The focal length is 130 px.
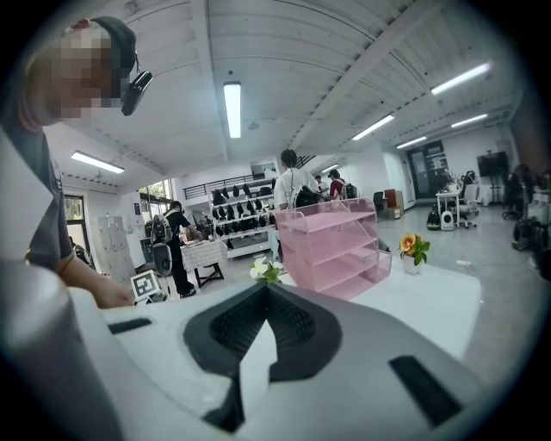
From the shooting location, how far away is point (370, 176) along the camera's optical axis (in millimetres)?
3805

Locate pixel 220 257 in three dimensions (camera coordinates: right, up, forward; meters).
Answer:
(-0.835, -0.639, 2.132)

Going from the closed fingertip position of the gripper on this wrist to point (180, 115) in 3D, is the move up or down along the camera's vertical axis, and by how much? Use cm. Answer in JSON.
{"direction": "up", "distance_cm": 173.5}

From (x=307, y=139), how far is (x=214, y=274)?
4.19 m

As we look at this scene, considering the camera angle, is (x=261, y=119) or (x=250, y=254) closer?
(x=261, y=119)

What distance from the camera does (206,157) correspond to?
3185mm

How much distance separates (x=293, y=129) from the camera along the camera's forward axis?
8.978 ft

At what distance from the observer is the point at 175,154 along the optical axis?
100.03 inches

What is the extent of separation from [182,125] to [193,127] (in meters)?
0.21

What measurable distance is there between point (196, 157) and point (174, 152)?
2.092 feet

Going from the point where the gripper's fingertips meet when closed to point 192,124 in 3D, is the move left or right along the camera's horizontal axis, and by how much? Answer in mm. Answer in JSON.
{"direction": "left", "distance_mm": 1364}

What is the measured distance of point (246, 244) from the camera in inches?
138.03

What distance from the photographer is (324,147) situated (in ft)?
12.49

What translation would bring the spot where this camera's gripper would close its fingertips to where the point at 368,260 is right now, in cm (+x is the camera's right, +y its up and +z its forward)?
(29.9, -6.5, 21.1)

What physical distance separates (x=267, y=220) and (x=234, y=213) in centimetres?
83.1

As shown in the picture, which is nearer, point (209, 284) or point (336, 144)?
point (209, 284)

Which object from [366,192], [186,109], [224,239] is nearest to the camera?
[186,109]

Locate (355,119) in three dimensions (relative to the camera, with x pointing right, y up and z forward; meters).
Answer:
(2.111, 2.456, 2.340)

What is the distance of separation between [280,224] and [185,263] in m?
1.98

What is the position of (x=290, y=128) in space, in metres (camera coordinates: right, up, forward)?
(0.506, 2.162, 2.685)

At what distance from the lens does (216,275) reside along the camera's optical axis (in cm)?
252.0

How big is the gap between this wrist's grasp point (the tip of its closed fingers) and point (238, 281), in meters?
2.42

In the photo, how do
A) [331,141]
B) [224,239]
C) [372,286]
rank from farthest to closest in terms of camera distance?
[331,141]
[224,239]
[372,286]

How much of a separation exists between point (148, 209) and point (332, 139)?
7.93m

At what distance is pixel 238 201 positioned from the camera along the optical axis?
3.03 meters

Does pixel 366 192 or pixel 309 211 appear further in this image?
pixel 366 192

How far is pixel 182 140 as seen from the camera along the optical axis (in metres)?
2.16
